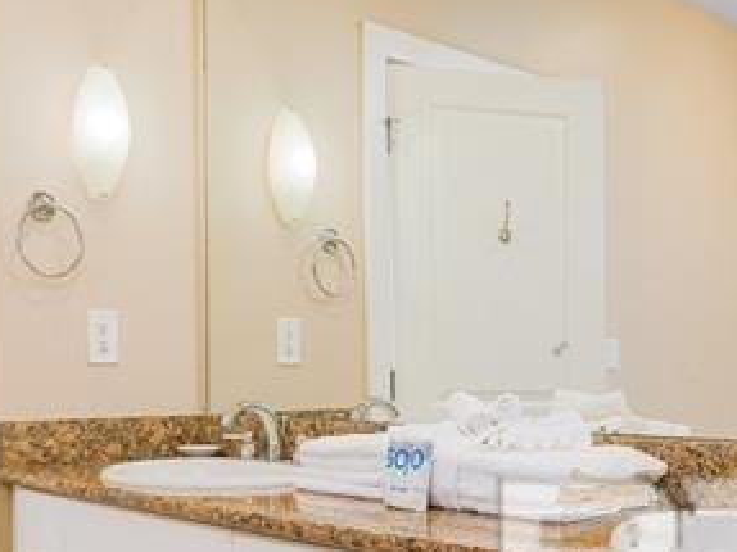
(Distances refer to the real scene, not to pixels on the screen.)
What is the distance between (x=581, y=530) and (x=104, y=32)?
1640 mm

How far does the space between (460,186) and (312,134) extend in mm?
495

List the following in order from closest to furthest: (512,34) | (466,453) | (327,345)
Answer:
(466,453)
(512,34)
(327,345)

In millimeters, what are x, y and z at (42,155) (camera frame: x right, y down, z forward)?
(-658, -238, 2282)

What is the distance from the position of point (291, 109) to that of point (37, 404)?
0.86m

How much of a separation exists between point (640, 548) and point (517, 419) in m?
0.66

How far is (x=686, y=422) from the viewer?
5.27 ft

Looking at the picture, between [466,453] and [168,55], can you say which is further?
[168,55]

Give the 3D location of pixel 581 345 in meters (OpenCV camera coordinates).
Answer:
(0.37, 0.12, 1.79)

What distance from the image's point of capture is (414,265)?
7.03 feet

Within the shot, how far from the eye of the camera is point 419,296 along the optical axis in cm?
212

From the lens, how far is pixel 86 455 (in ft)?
7.42

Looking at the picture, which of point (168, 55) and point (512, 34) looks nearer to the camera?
point (512, 34)

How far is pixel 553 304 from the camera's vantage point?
185cm

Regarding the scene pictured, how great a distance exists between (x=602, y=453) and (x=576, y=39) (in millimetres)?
740

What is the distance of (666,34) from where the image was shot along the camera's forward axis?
1.70m

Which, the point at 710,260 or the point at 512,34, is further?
the point at 512,34

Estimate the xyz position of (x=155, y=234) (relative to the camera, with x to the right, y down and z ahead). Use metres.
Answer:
(-0.47, -0.08, 2.45)

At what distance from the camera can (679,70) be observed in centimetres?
167

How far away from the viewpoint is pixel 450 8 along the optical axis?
2103 millimetres

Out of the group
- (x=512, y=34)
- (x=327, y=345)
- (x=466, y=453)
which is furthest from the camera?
(x=327, y=345)

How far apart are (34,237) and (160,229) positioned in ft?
0.99

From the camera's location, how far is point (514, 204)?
6.35 feet
